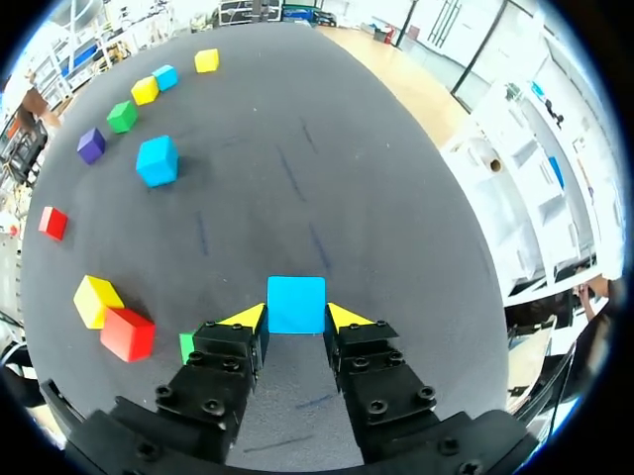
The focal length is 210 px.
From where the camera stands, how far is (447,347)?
139mm

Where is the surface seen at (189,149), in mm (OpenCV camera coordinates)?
(-112, -80, 174)

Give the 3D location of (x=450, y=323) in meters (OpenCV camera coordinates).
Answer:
(0.139, 0.088, 0.149)

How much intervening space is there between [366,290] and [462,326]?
0.122 meters

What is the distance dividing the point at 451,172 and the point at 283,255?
23.9cm

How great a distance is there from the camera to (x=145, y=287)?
4.91 inches

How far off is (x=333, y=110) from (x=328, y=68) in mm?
129

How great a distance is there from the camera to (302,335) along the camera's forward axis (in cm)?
13.3

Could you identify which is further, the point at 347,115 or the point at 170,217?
the point at 347,115

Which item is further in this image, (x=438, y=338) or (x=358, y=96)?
(x=358, y=96)

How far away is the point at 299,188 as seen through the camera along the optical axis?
173 mm

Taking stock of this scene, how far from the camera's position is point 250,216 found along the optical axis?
15.9 centimetres

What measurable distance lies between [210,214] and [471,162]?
144.3 centimetres

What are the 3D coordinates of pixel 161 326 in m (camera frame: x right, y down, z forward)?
(-0.105, 0.071, 0.117)

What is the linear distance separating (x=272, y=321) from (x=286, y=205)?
9.6cm

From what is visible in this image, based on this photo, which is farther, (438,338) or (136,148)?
(136,148)

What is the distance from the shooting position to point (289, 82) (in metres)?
0.234

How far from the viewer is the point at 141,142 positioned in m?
0.170

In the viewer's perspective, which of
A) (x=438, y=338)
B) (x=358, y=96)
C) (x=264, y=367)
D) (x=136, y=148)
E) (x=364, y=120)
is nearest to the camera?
(x=264, y=367)

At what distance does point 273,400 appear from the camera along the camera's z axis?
112mm

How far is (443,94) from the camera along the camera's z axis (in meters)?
1.961

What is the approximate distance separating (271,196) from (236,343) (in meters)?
0.123

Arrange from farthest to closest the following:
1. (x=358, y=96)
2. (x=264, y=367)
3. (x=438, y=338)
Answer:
(x=358, y=96), (x=438, y=338), (x=264, y=367)
